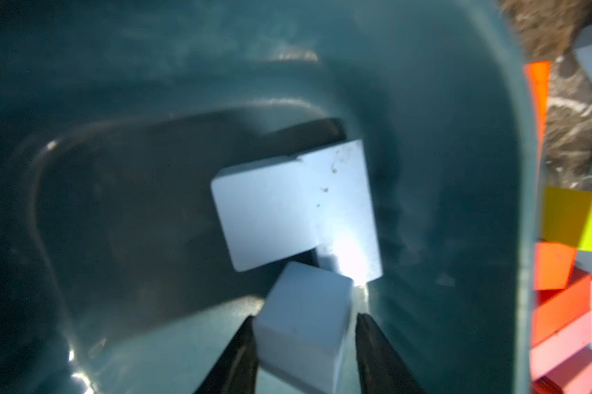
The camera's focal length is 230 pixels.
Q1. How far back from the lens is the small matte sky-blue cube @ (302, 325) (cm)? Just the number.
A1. 7.6

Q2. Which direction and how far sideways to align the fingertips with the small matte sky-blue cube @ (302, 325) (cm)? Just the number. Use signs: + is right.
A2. -0.1

